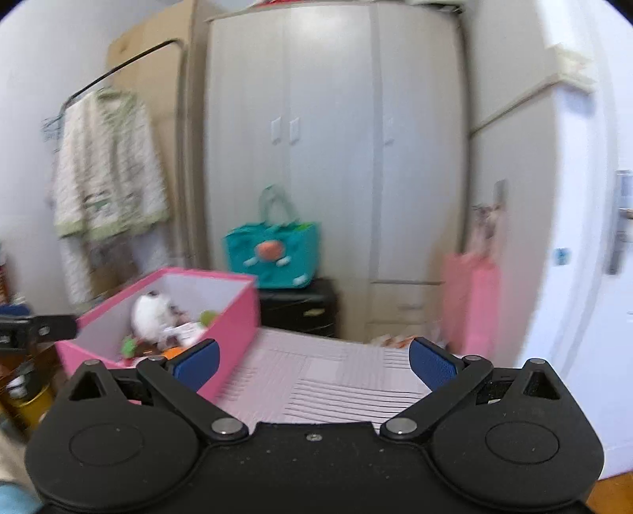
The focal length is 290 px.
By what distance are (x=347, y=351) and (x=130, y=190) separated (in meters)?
1.159

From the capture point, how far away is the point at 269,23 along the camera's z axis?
0.883 m

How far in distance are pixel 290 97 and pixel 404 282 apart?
34.85 inches

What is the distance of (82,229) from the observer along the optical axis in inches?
34.23

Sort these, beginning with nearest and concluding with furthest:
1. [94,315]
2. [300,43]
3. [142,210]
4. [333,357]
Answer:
1. [94,315]
2. [333,357]
3. [300,43]
4. [142,210]

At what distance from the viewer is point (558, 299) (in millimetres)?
455

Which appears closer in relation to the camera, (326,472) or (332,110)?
(326,472)

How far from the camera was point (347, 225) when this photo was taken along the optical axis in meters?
1.141

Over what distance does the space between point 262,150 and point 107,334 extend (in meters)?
0.925

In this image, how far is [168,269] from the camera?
1.756ft

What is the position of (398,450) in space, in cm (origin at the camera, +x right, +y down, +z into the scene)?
(1.7, 3.5, 4.9)

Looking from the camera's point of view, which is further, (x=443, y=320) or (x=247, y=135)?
(x=247, y=135)

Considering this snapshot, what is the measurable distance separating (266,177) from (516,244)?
0.917 metres

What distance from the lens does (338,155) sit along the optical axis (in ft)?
3.462

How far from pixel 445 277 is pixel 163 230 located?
4.252ft

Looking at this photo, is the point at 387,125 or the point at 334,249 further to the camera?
the point at 334,249

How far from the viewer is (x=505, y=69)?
54.5 centimetres

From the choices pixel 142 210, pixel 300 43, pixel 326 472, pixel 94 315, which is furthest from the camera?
pixel 142 210

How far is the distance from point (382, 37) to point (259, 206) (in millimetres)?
874

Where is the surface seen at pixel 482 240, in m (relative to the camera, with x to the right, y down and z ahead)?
(0.503, -0.099, 0.769)

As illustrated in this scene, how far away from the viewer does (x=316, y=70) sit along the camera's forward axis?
0.946 metres

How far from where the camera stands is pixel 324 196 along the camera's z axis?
3.657ft

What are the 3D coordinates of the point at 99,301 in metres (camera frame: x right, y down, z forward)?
(-1.035, 0.134, 1.146)
